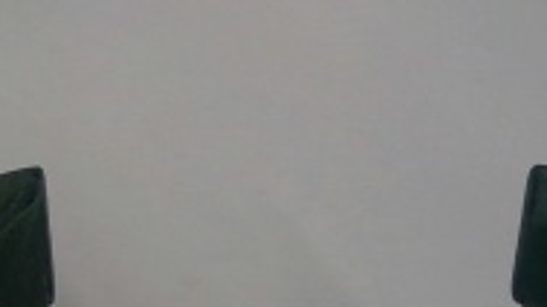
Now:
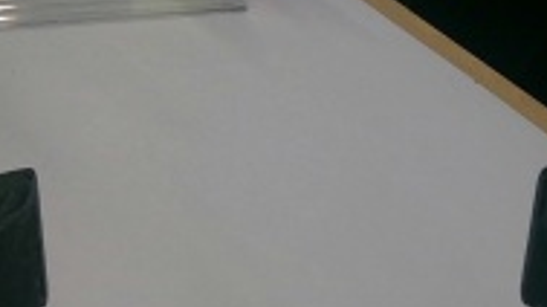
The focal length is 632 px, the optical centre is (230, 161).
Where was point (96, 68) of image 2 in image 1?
out of view
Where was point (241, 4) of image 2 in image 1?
out of view
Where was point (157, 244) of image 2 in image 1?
[255, 157]
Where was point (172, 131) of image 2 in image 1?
[265, 30]
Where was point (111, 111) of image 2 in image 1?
[197, 2]
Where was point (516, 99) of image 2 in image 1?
out of view
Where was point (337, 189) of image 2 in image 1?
[447, 108]
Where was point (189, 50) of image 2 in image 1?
out of view
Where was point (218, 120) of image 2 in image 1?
[315, 20]
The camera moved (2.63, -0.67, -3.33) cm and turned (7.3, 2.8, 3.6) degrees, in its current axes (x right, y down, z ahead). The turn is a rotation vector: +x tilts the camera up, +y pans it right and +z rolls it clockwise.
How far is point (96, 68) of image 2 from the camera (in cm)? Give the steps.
Match in image 1: out of view, so can't triangulate
Depth ~ 31.2 cm
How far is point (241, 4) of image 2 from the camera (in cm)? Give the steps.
Match in image 1: out of view, so can't triangulate
Depth ~ 42.0 cm
